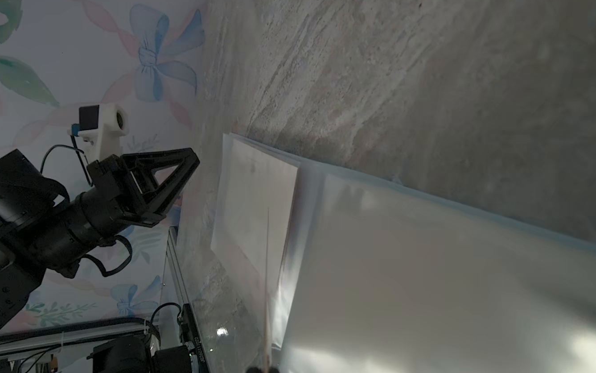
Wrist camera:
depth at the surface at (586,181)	11 centimeters
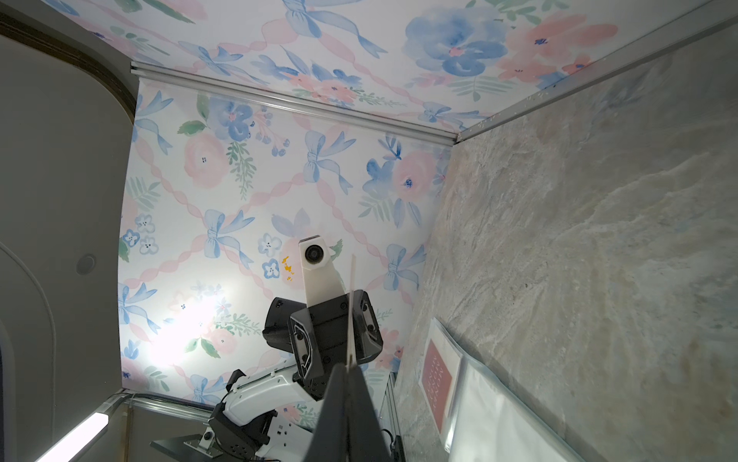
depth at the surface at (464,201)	58 centimeters
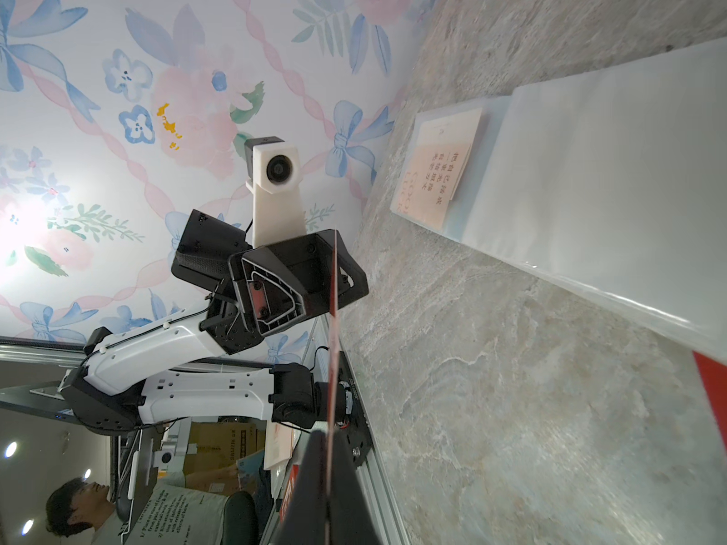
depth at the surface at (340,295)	25 centimeters
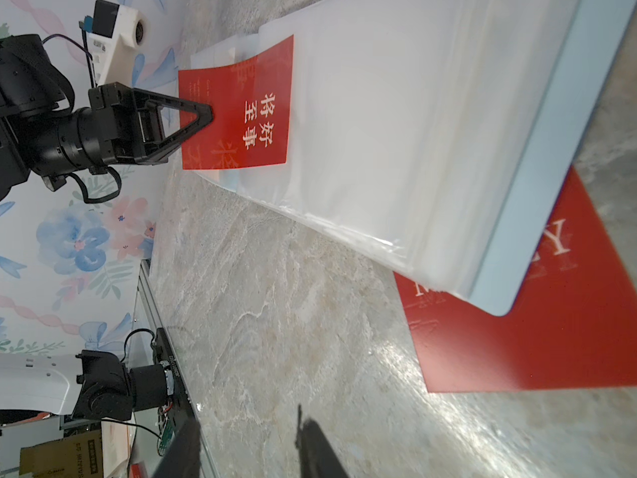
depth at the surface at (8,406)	36 centimeters
